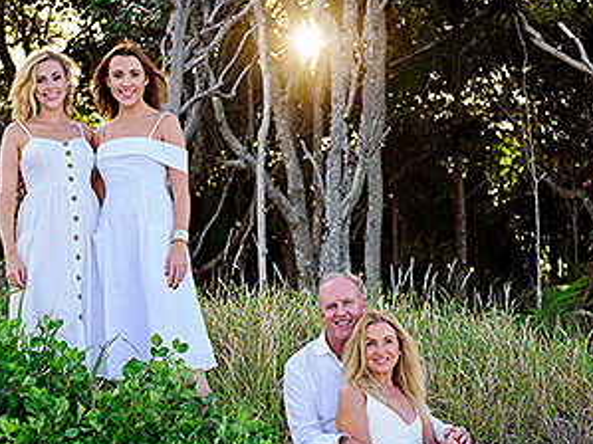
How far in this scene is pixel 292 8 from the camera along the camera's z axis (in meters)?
13.9

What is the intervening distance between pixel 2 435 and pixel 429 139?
49.4 feet

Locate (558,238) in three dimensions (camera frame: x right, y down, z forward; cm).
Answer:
(508, 33, 2023)

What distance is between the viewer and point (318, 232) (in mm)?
13872

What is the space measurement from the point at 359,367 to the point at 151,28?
28.5 feet

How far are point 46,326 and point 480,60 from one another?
43.7 ft

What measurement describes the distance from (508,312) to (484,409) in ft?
5.90

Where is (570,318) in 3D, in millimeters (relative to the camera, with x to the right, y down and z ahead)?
(2976, 1044, 11325)

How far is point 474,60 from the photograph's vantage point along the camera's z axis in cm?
1649

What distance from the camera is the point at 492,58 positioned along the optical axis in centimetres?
1659

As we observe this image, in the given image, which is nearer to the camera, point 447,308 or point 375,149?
point 447,308

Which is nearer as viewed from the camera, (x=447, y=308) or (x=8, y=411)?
(x=8, y=411)

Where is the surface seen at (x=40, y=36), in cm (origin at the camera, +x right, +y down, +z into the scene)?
(-412, -299, 1710)

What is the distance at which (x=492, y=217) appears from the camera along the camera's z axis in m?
19.8

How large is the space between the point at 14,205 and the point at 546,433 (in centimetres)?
341

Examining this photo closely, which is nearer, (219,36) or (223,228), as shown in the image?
(219,36)

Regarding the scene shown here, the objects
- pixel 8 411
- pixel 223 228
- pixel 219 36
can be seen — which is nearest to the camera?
pixel 8 411

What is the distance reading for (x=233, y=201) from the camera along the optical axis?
700 inches

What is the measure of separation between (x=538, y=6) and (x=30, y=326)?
41.5 feet

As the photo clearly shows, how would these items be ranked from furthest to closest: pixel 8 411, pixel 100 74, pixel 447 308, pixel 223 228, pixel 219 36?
1. pixel 223 228
2. pixel 219 36
3. pixel 447 308
4. pixel 100 74
5. pixel 8 411

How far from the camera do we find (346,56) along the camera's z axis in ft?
32.0

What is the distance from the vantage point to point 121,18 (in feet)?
39.3

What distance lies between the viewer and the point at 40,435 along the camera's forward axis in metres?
3.35
